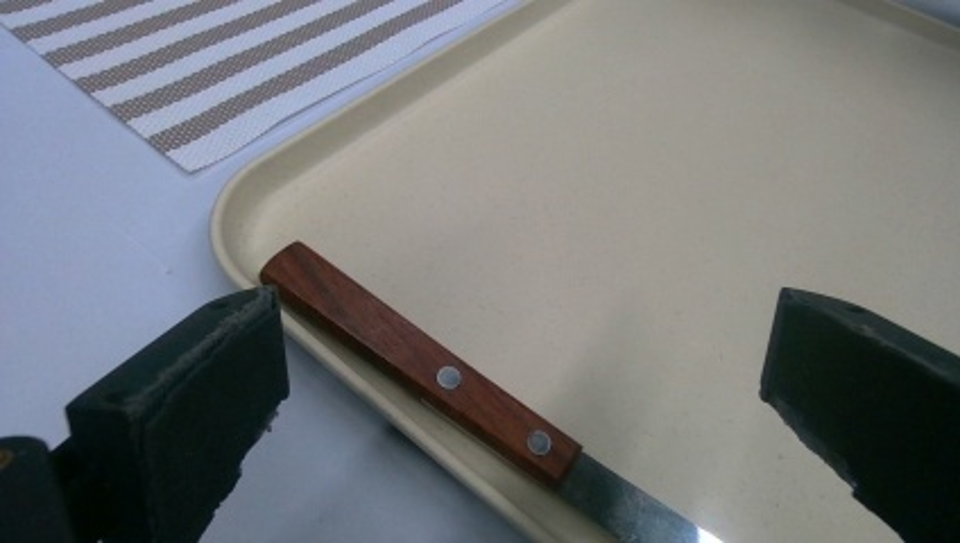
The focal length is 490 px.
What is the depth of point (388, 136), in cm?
18.8
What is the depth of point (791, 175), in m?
0.210
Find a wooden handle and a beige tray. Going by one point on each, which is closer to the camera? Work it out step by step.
Wooden handle: pixel (338, 306), depth ≈ 13.4 cm
Beige tray: pixel (648, 159), depth ≈ 20.3 cm
Compare the depths: 13.4 < 20.3
Closer: wooden handle
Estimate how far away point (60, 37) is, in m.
0.200
